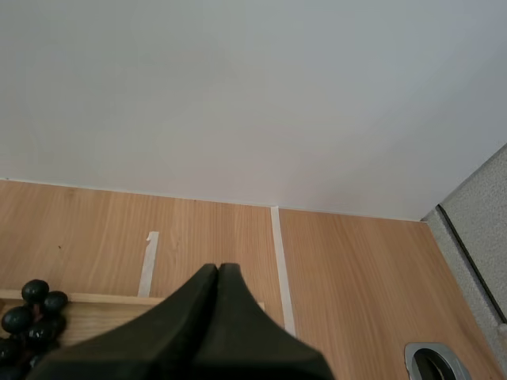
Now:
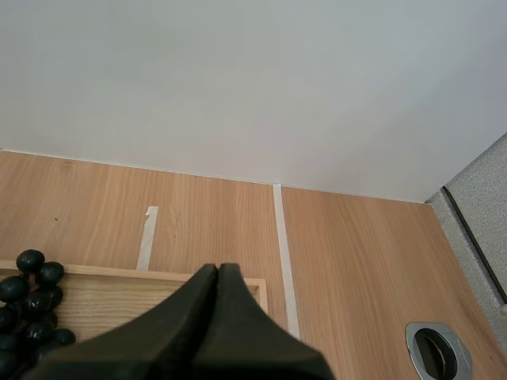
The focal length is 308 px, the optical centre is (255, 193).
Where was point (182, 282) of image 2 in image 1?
hidden
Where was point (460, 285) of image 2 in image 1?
[458, 303]
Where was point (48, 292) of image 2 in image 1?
[52, 321]
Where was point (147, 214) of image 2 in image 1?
[148, 240]
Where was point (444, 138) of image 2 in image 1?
[435, 160]
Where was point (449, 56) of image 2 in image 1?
[434, 85]
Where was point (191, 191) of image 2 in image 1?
[190, 216]
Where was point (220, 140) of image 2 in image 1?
[218, 166]
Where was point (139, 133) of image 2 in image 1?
[140, 161]
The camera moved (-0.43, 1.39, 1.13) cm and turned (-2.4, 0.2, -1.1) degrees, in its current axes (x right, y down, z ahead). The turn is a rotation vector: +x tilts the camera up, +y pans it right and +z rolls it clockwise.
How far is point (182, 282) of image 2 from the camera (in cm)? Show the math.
Same point in image 1: hidden, so can't triangulate
Estimated depth ≈ 31.4 cm
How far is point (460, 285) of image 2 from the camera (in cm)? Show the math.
Same point in image 1: (458, 303)
Lens distortion: small
Corrected for the turn = (458, 303) rotated by (2.4, -0.2, 1.1) degrees = (452, 292)
Disparity in x = 452 - 460 = -8 px, too small to triangulate
Estimated depth ≈ 42.2 cm
